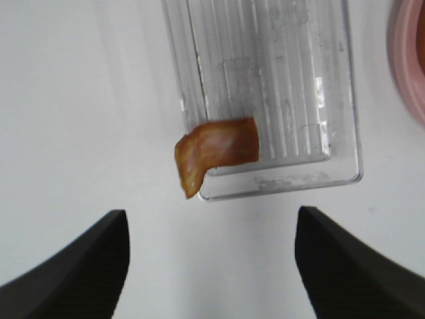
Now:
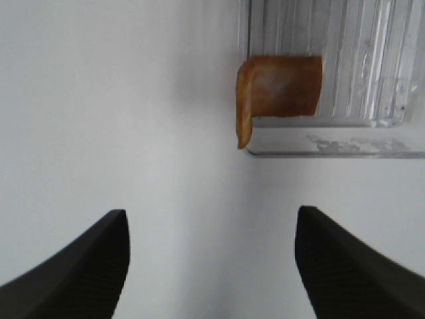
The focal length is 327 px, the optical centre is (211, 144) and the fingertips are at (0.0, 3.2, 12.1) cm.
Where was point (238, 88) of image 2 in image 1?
[177, 157]
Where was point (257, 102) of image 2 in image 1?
[210, 157]
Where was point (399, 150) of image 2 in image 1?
[322, 181]
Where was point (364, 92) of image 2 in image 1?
[293, 138]
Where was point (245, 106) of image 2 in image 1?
[186, 168]
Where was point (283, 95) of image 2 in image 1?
[231, 149]
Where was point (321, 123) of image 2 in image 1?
[265, 166]
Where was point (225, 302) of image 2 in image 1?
out of view
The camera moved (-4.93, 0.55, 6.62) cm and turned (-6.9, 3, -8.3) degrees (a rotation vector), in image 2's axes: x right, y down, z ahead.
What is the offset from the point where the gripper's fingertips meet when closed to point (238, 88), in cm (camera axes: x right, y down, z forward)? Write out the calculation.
Same point in image 1: (177, 157)
Lens distortion: small
Corrected for the turn = (177, 157) rotated by (6.9, -3, 8.3) degrees = (161, 111)
Shift in x = 161 − 238 = -77 px
Pixels from centre = 161 − 211 = -50 px
Depth = (focal length × move right − pixels from centre × move ahead) ÷ shift = (327 × (-4.93) − (-50) × 6.62) ÷ (-77) = (-1612.11 − (-331)) ÷ (-77) = -1281.11 ÷ (-77) = 16.6 cm
Right of the camera = (x − centre x) × depth ÷ focal length = (238 − 211) × 16.6 ÷ 327 = 1.4 cm
Down from the camera = (y − centre y) × depth ÷ focal length = (88 − 144) × 16.6 ÷ 327 = -2.8 cm
Offset = (right, down, depth) − fingertips = (1.4, -2.8, 16.6) − (0.0, 3.2, 12.1) = (1.4, -6.0, 4.5) cm
Between the fingers? no
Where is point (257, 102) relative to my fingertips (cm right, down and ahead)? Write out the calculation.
Same point in image 1: (210, 157)
Lens distortion: small
Corrected for the turn = (210, 157) rotated by (6.9, -3, 8.3) degrees = (194, 116)
Shift in x = 194 − 257 = -63 px
Pixels from centre = 194 − 211 = -17 px
Depth = (focal length × move right − pixels from centre × move ahead) ÷ shift = (327 × (-4.93) − (-17) × 6.62) ÷ (-63) = (-1612.11 − (-112.54)) ÷ (-63) = -1499.57 ÷ (-63) = 23.8 cm
Right of the camera = (x − centre x) × depth ÷ focal length = (257 − 211) × 23.8 ÷ 327 = 3.3 cm
Down from the camera = (y − centre y) × depth ÷ focal length = (102 − 144) × 23.8 ÷ 327 = -3.1 cm
Offset = (right, down, depth) − fingertips = (3.3, -3.1, 23.8) − (0.0, 3.2, 12.1) = (3.3, -6.3, 11.7) cm
Between the fingers? no
